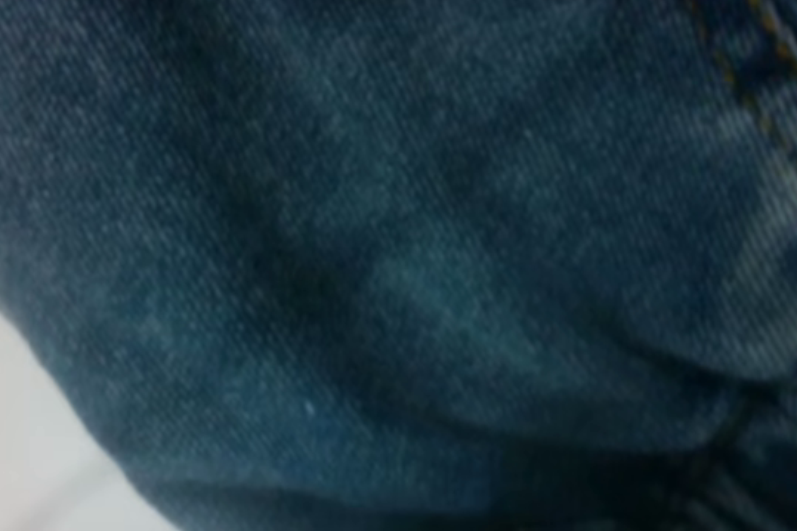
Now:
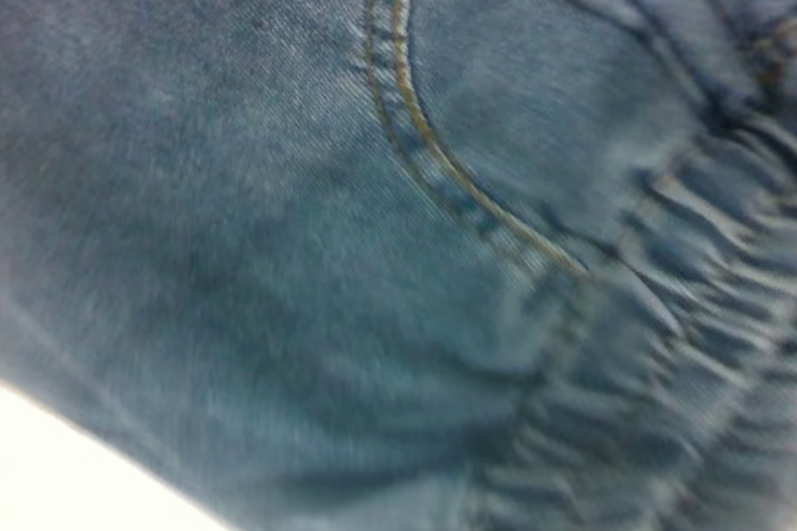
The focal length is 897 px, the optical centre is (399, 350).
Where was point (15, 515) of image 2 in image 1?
out of view
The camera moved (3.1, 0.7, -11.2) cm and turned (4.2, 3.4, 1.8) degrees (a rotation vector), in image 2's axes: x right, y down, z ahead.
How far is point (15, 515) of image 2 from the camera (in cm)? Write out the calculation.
In image 1: out of view, so can't triangulate
Estimated depth ≈ 30.8 cm
